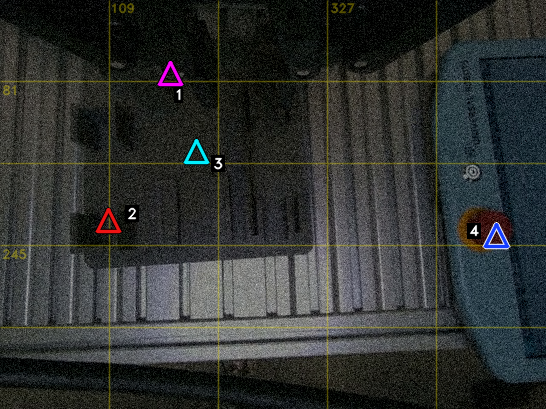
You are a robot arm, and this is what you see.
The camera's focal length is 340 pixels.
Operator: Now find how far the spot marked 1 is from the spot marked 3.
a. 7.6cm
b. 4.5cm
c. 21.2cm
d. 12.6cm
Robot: c
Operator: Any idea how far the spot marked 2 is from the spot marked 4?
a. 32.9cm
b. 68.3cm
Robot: a
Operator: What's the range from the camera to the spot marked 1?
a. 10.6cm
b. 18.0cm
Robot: a
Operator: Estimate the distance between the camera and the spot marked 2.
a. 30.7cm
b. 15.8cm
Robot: a
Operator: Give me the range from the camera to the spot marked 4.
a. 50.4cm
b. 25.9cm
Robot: b
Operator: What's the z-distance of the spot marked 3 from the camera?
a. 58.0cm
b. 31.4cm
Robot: b
